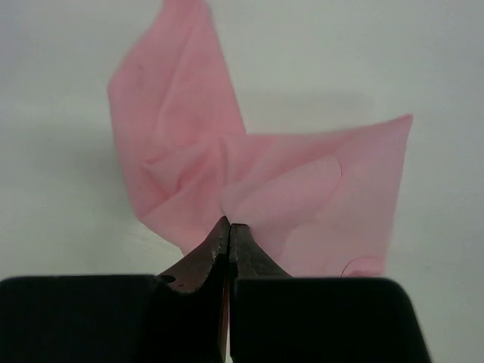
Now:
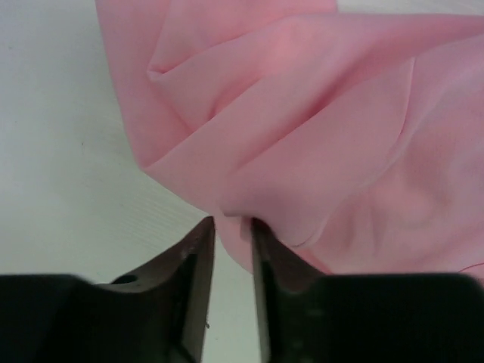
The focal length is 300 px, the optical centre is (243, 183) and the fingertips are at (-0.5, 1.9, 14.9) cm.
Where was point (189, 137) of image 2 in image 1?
[168, 200]
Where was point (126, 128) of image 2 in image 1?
[129, 195]
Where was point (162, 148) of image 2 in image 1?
[152, 206]
